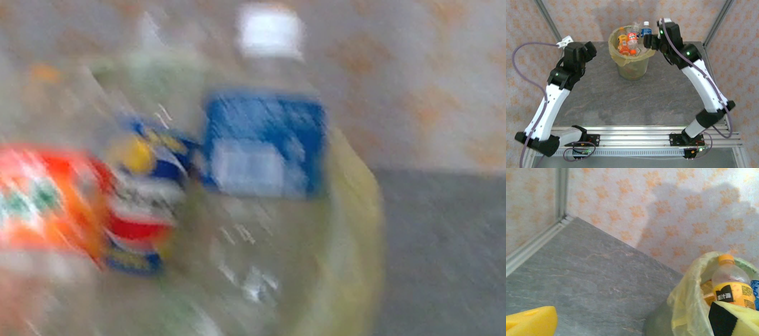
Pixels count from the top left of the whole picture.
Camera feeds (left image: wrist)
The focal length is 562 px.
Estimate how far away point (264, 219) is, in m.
0.265
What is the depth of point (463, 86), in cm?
53.2
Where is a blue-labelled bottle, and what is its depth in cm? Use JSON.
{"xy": [263, 141], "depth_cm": 25.6}
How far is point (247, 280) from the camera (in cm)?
25.2
